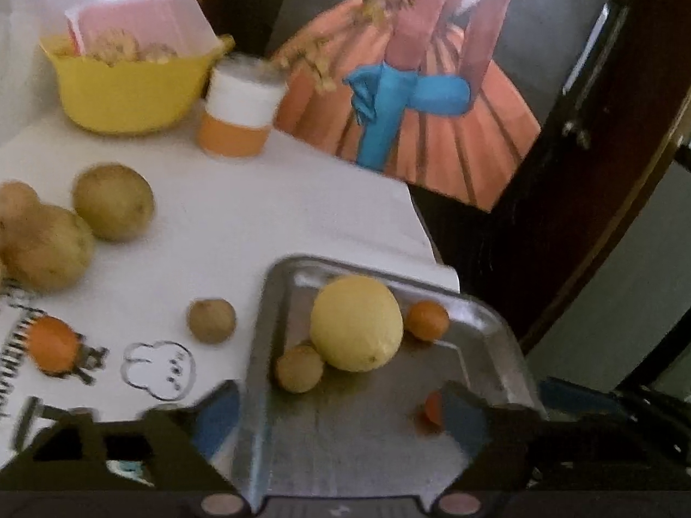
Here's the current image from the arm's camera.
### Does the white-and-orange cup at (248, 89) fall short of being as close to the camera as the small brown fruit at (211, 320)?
Yes.

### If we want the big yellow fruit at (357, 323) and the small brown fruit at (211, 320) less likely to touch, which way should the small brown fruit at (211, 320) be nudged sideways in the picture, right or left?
Left.

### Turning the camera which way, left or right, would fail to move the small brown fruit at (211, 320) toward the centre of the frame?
Right.

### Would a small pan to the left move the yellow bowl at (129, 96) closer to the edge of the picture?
No.

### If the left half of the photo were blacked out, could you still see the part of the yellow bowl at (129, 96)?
No.

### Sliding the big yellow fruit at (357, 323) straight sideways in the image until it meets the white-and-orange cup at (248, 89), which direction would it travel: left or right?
Left.

